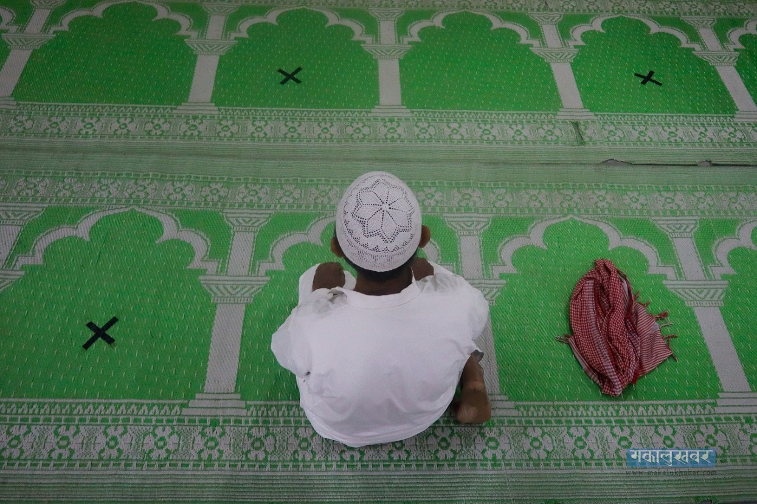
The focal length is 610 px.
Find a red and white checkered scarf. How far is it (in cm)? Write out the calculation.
Pixel: (613, 330)
Endpoints: (595, 262), (631, 381)
Span in pixels = √((631 − 595)² + (381 − 262)²) = 124 px
True span ≈ 38.0 cm
Depth = focal length × true span ÷ span in pixels = 610 × 38.0 ÷ 124 = 186.9 cm
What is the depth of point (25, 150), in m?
2.20
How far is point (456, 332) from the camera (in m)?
1.25
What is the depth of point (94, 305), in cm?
187.6
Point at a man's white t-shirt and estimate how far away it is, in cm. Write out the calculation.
Pixel: (380, 355)
Endpoints: (298, 383), (487, 316)
Span in pixels = √((487 − 298)² + (383 − 316)²) = 201 px
True span ≈ 41.3 cm
Depth = focal length × true span ÷ span in pixels = 610 × 41.3 ÷ 201 = 125.3 cm
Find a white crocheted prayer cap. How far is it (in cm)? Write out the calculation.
Pixel: (379, 222)
Endpoints: (376, 172), (380, 270)
Span in pixels = √((380 − 376)² + (270 − 172)²) = 98 px
True span ≈ 20.0 cm
Depth = focal length × true span ÷ span in pixels = 610 × 20.0 ÷ 98 = 124.5 cm
